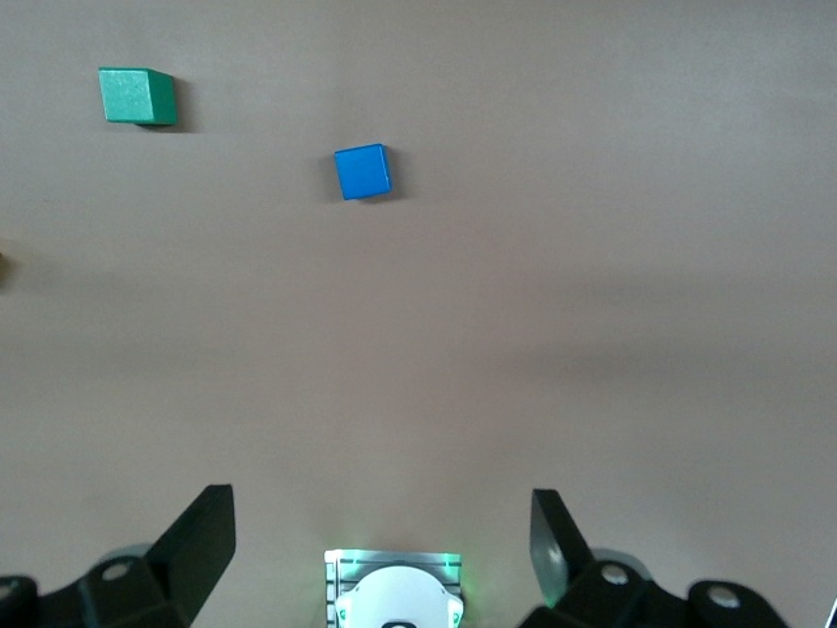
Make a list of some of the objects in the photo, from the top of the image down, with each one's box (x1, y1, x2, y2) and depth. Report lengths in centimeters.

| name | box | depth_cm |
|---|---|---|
| green cube | [99, 67, 178, 126] | 49.2 |
| blue cube | [335, 144, 392, 200] | 51.7 |

